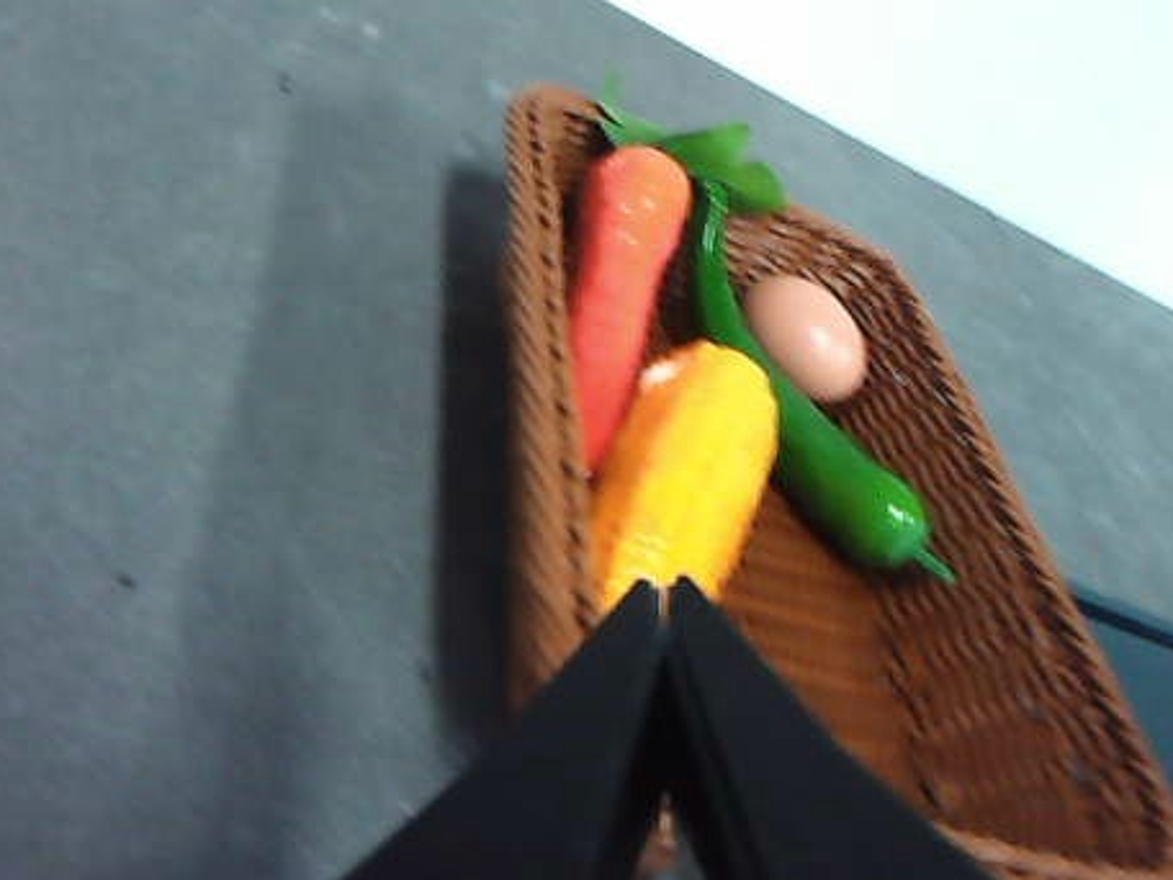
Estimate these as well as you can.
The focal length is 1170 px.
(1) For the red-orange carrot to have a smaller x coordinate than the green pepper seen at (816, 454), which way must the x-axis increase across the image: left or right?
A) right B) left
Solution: A
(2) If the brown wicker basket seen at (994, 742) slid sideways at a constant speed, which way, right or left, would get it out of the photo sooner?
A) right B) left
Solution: A
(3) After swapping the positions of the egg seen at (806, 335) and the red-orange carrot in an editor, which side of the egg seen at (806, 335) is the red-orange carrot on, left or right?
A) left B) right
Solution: B
